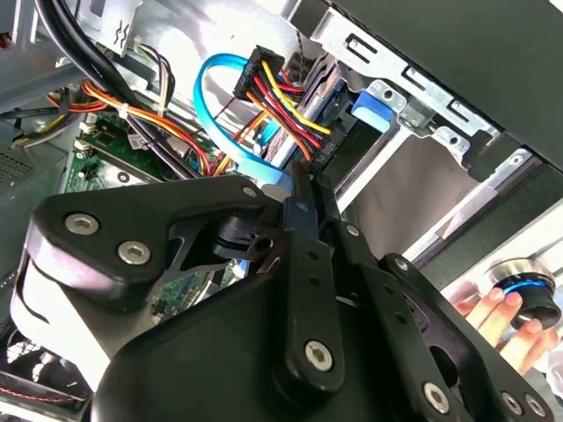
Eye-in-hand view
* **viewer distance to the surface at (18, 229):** 32.4 cm
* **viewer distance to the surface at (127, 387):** 5.2 cm
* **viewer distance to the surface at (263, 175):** 16.7 cm
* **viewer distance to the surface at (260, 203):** 11.2 cm
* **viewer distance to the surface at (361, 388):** 7.0 cm
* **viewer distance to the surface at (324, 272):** 9.0 cm
